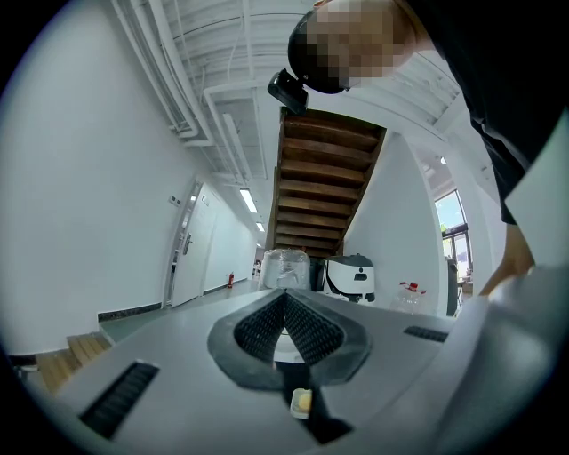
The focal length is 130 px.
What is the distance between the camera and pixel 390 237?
1.233 metres

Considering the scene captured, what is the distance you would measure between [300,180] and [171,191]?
1769 millimetres

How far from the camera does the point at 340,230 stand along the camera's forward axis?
231.3 centimetres

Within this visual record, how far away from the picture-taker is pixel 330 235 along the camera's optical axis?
2.308m

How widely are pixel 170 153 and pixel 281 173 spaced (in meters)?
1.484

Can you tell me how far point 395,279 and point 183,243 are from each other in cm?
265.8

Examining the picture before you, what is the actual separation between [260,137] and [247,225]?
11.028ft

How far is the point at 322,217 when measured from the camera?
2.158m

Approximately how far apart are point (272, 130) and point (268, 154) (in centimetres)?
40.6

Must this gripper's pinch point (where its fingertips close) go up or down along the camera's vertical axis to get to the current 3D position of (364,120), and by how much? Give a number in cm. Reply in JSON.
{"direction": "up", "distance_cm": 113.8}

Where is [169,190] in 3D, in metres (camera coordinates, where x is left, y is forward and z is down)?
(1.488, 1.383, -0.444)

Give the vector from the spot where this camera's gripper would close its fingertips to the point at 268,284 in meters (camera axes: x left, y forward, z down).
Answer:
(0.173, 1.179, 0.554)

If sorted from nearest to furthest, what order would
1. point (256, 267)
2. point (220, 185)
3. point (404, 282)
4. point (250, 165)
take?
point (404, 282)
point (250, 165)
point (220, 185)
point (256, 267)

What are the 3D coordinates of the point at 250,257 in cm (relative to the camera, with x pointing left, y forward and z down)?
(120.1, 446.2, 110.9)

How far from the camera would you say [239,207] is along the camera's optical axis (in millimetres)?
3753

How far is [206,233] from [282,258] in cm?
173.6

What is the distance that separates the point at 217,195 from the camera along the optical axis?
250.1cm

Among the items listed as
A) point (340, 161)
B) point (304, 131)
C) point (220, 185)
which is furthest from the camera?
point (220, 185)

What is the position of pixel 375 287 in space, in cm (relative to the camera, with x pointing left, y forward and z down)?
(-104.8, 130.3, 72.6)

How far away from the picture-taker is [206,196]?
83.81 inches

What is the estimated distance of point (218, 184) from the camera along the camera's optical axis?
2580 millimetres

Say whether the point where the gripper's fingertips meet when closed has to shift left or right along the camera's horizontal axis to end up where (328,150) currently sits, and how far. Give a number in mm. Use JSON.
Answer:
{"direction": "right", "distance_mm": 510}

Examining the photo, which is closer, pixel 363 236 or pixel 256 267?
pixel 363 236

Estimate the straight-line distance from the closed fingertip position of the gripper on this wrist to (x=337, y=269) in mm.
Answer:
1451

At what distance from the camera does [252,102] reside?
1.214 metres

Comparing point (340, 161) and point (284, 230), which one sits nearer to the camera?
point (340, 161)

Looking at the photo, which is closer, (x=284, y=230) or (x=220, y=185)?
(x=284, y=230)
